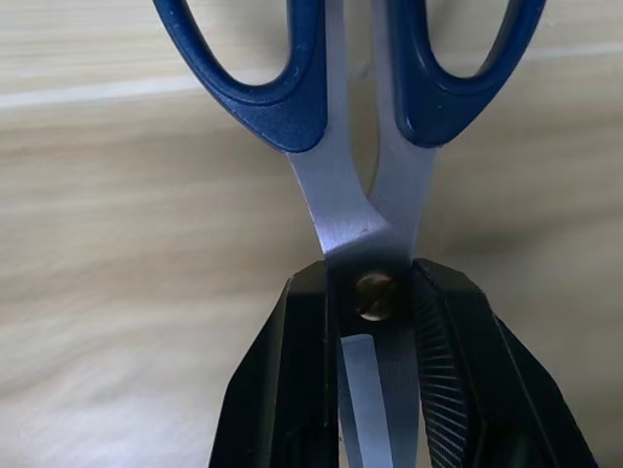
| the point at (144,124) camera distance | 13.8 cm |
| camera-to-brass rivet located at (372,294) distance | 9.3 cm |
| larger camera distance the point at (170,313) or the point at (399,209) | the point at (170,313) |
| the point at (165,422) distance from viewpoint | 13.4 cm |
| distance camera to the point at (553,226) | 14.5 cm |
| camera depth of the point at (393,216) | 9.2 cm |
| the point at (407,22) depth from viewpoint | 8.2 cm |
